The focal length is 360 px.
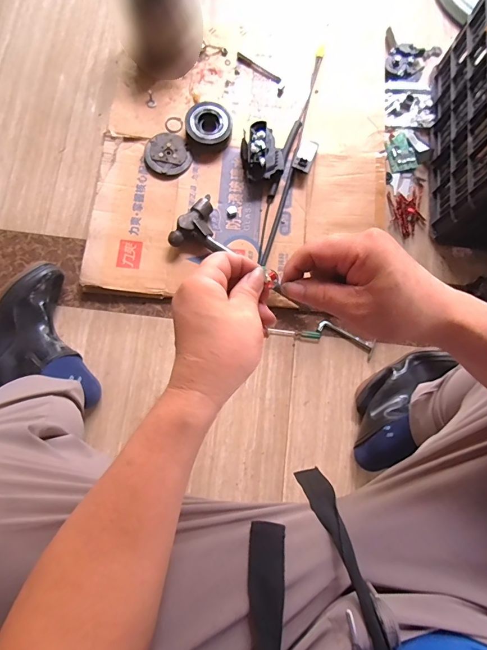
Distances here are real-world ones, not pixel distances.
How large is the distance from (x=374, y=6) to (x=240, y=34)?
36.3cm

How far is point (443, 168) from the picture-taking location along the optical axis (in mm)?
838

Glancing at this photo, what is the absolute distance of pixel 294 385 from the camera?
0.743m

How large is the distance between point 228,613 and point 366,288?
0.287 metres

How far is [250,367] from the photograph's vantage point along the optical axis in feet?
0.844

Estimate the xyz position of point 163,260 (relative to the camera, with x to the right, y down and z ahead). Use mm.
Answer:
(-171, -139, 773)

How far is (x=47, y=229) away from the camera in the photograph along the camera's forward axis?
80.3cm

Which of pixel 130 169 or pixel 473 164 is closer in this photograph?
pixel 473 164

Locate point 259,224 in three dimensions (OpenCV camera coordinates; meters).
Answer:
(0.035, -0.223, 0.802)

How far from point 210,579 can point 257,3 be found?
123.8 cm

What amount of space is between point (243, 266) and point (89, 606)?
0.248 meters

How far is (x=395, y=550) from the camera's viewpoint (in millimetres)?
335

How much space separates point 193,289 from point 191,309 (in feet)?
0.054

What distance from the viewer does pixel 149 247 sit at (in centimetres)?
77.7

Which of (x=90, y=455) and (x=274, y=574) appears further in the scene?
(x=90, y=455)

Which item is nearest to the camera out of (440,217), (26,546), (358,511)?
(26,546)

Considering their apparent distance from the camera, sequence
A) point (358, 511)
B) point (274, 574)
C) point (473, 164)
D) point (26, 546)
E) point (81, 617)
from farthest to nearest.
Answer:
point (473, 164)
point (358, 511)
point (274, 574)
point (26, 546)
point (81, 617)

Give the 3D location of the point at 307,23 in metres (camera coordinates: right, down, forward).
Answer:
(0.159, -0.747, 0.896)

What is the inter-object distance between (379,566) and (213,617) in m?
0.154

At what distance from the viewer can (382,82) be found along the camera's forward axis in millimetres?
869

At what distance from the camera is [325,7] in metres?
0.910

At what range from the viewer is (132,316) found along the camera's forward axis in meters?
0.758

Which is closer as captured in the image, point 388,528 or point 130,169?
point 388,528
